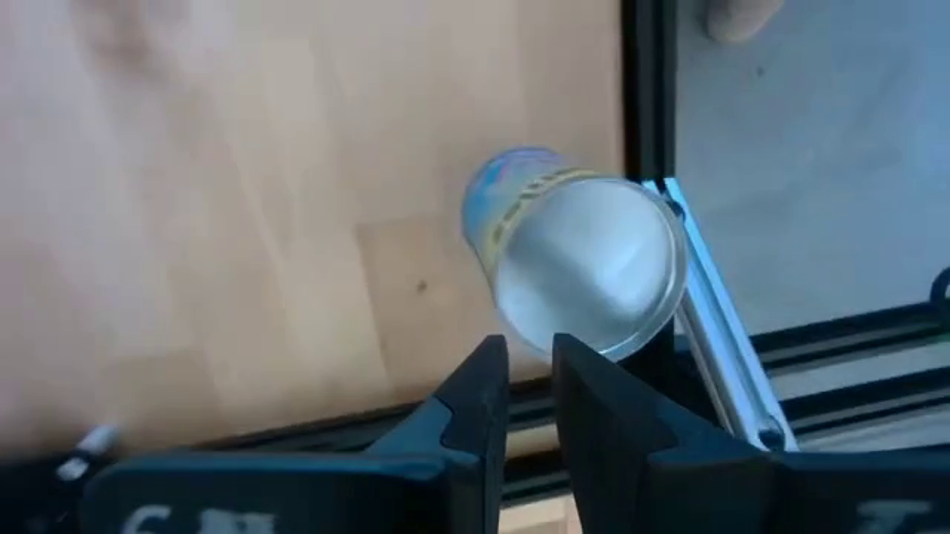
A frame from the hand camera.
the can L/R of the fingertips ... right
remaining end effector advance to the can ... 62 millimeters
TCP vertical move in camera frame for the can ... up
